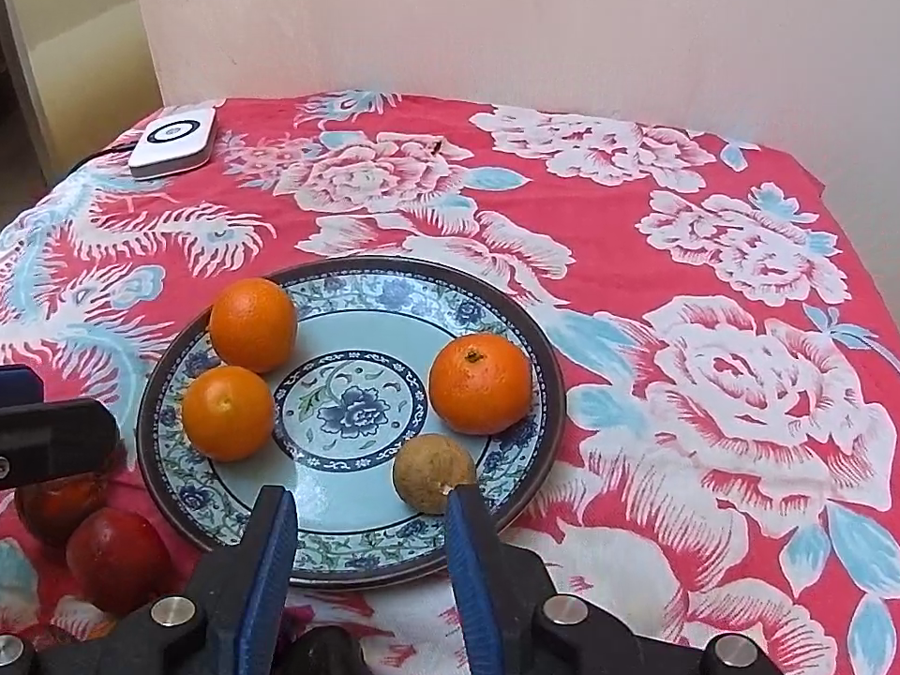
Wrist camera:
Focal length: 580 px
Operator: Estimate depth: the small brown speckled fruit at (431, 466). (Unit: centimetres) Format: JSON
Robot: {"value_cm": 15.9}
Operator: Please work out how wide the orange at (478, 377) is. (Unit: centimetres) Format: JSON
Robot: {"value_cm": 3.3}
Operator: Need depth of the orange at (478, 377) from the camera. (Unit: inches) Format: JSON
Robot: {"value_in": 6.9}
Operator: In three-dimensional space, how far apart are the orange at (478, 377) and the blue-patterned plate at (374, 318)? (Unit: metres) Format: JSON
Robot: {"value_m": 0.074}
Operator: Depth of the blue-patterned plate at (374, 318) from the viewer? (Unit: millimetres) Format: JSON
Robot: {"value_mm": 239}
